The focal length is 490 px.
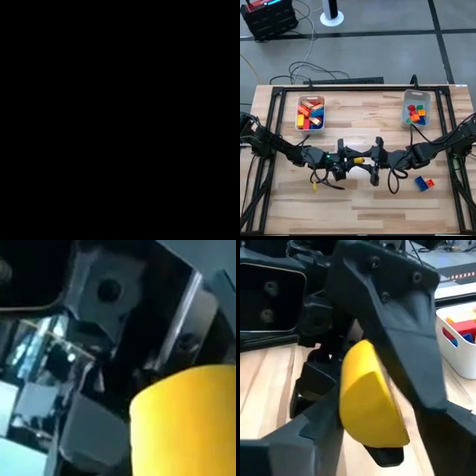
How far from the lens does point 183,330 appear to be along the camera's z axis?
0.146 meters

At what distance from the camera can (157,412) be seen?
0.274ft

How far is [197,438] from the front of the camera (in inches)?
2.88

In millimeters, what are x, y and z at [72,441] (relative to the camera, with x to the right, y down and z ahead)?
(-13, 25, 152)

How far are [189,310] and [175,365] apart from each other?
18mm

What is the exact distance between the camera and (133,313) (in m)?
0.155

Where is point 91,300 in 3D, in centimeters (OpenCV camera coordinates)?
(-0.7, -1.7, 15.2)

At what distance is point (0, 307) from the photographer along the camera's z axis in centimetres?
14.9

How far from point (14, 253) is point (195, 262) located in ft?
0.202

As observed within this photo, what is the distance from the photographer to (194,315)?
0.143m

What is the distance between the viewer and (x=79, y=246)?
0.150 m

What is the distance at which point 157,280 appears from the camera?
5.86 inches

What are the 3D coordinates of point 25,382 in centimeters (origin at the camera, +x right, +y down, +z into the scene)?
(-77.9, 21.3, 440.0)

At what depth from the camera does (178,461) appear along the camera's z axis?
0.233 feet

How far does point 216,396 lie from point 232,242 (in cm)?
3.0
